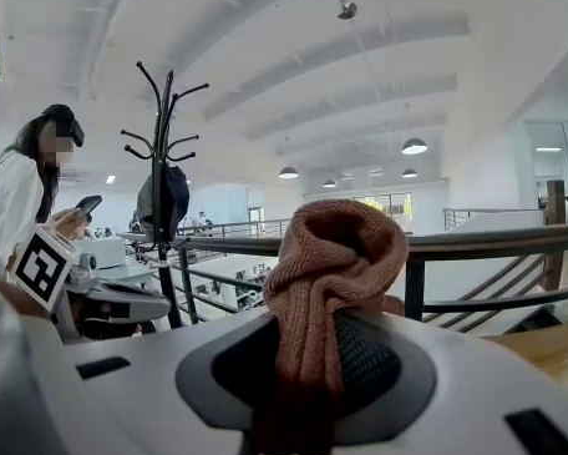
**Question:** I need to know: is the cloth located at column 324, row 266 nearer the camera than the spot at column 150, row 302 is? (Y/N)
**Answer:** Y

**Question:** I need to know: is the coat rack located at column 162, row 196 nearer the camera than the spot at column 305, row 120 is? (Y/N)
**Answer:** Y

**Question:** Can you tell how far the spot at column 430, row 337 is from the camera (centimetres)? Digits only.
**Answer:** 5.6

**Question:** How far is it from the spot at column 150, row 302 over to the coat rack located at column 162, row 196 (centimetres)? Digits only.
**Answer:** 55.0

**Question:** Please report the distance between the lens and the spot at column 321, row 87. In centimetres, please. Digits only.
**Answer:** 319.6

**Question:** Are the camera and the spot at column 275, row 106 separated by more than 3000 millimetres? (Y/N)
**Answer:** Y

